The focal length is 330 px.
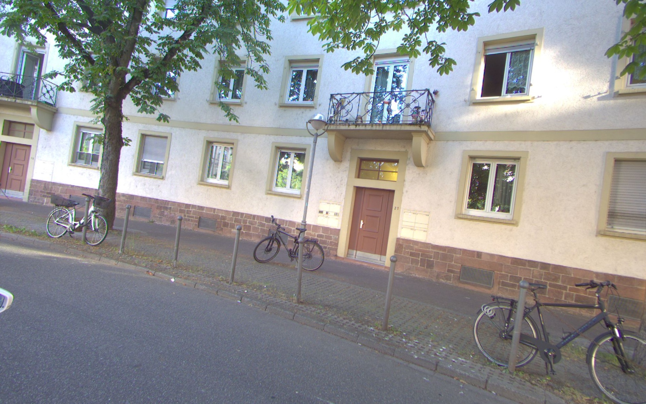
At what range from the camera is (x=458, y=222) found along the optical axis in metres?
8.93

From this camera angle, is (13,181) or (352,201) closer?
(352,201)

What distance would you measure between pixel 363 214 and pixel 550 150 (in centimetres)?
515

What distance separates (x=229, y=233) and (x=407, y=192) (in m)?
6.54

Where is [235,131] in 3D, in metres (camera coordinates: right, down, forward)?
(-3.34, -2.87, 12.38)

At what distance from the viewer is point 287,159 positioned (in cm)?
1234

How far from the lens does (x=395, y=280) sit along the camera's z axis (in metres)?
8.43

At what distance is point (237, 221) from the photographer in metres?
12.0

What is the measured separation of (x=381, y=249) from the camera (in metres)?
10.2

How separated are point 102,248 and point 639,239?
1162 cm

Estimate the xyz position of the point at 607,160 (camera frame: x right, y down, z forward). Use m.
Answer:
(6.26, -1.08, 7.35)

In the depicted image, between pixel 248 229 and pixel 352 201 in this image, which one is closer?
pixel 352 201

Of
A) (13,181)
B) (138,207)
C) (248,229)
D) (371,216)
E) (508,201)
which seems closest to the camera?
(508,201)

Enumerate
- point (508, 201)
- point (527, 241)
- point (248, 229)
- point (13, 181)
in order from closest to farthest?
point (527, 241)
point (508, 201)
point (248, 229)
point (13, 181)

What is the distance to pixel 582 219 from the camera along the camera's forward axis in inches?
295

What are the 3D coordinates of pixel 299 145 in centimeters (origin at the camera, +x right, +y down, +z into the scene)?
(-83, -215, 1136)

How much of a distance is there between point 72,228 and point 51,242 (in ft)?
1.61

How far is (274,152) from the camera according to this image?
462 inches

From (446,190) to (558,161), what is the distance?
8.53 feet

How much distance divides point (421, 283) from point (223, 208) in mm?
7543

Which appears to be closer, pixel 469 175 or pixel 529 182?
pixel 529 182

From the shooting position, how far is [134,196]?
13293mm

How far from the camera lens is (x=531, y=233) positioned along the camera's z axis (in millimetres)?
8016
